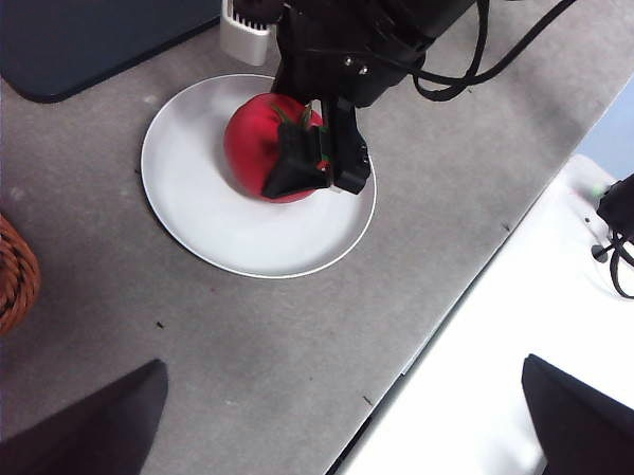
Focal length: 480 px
For the fingers to line up with the tomato at (250, 136), the hand should shift 7.0 centimetres to the left.
For the jaws to point directly at the tomato at (250, 136), the camera frame direction is up.
In this image, the plate at (250, 237) sits on the gripper's left.
Relative to the jaws, the side-to-side position of the wicker basket at (19, 272) is 18.0 centimetres to the left.
